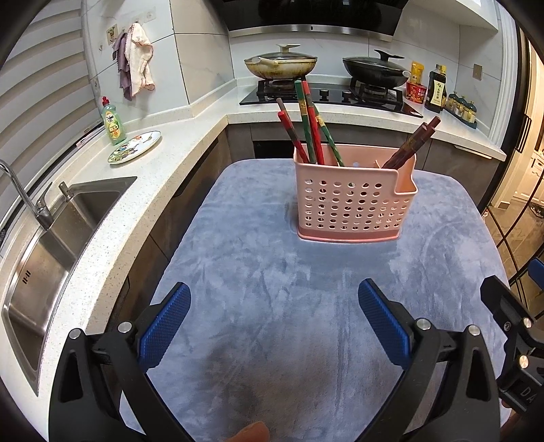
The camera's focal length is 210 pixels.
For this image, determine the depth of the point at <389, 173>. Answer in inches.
9in
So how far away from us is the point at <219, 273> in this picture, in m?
0.32m
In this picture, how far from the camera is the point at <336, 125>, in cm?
65cm
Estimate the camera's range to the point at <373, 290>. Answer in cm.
10cm
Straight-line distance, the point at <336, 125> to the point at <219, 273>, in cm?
61cm
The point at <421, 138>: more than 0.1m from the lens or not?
yep
